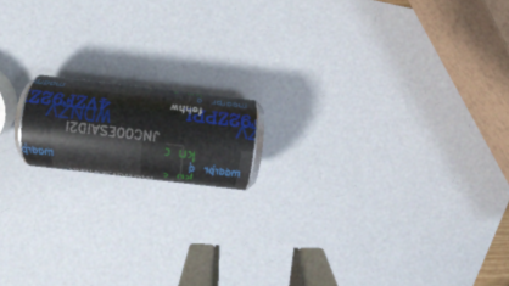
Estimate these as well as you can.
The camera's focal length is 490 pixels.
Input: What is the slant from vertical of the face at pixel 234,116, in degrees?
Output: ~37 degrees
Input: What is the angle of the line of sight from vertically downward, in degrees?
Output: ~19 degrees
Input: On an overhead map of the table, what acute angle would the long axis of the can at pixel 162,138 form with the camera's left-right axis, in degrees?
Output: ~8 degrees
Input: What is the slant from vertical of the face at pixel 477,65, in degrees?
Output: ~0 degrees
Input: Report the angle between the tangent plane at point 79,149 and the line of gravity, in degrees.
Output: ~80 degrees
